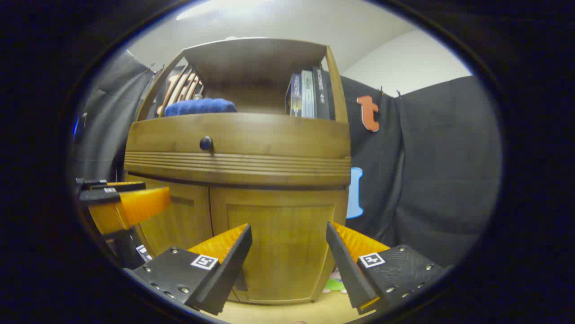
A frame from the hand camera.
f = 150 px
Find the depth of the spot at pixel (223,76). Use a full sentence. The depth of the spot at pixel (223,76) is 597 millimetres.
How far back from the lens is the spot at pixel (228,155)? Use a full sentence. Relative to the camera, the spot at pixel (228,155) sits at a depth of 244 millimetres.
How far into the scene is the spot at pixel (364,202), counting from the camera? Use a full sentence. Relative to the camera, the spot at pixel (364,202) sits at a depth of 900 millimetres.
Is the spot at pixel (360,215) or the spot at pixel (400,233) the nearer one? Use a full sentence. Between the spot at pixel (360,215) and the spot at pixel (400,233), the one that comes first in depth is the spot at pixel (400,233).
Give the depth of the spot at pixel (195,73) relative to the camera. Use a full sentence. The distance from the camera to the spot at pixel (195,73) is 511 millimetres.
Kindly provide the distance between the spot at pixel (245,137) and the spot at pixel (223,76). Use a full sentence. The spot at pixel (245,137) and the spot at pixel (223,76) sit about 671 millimetres from each other.
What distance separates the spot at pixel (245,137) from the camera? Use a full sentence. The depth at the spot at pixel (245,137) is 253 millimetres.
